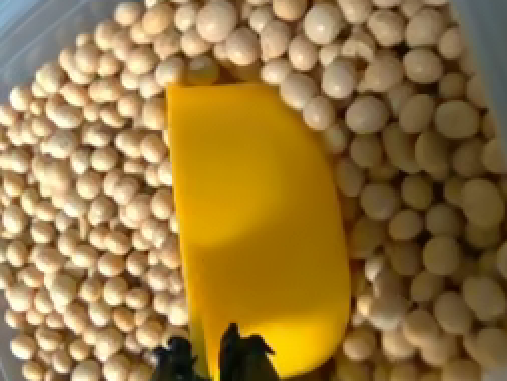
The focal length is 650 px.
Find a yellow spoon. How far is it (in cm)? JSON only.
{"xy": [253, 243], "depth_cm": 11.5}
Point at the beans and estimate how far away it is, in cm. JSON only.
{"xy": [65, 211], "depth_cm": 16.9}
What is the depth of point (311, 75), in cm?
12.5
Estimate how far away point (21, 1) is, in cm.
14.8
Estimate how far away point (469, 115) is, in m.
0.105
